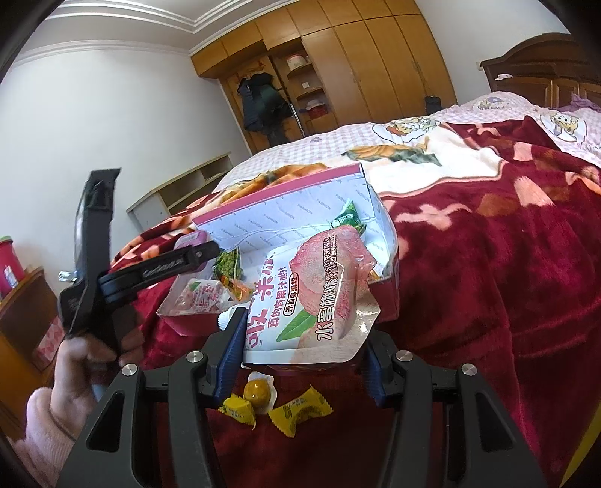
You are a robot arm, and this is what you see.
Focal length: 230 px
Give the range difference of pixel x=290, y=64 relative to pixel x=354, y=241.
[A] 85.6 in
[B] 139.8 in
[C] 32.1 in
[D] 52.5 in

A

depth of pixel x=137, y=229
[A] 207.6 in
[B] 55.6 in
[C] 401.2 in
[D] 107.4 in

B

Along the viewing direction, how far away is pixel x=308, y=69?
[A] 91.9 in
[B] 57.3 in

A

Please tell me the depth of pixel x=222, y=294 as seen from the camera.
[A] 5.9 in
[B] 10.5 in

B

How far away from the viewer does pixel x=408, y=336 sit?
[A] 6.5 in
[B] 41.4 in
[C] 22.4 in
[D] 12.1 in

A

